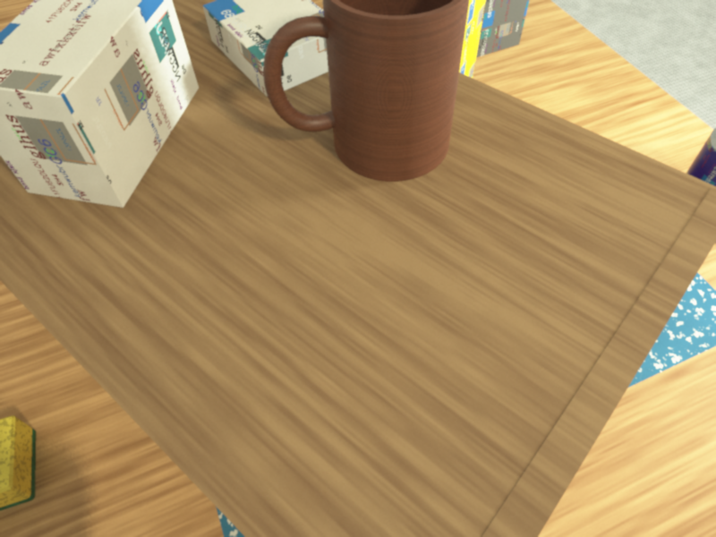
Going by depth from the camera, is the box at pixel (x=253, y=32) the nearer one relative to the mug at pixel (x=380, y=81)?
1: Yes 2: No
2: No
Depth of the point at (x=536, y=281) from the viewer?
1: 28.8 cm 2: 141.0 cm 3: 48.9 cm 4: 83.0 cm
1: 28.8 cm
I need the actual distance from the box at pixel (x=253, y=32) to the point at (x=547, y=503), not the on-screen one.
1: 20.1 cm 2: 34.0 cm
2: 34.0 cm
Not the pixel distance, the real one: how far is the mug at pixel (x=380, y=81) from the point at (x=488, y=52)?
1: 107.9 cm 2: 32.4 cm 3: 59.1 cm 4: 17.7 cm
3: 59.1 cm
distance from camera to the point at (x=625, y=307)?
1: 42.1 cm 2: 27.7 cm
2: 27.7 cm
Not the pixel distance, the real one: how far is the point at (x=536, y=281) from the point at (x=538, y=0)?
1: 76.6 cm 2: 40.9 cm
1: 76.6 cm
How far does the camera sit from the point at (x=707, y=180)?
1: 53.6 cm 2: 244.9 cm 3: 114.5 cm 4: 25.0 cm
1: 53.6 cm
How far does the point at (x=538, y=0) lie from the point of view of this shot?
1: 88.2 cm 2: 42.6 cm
1: 88.2 cm
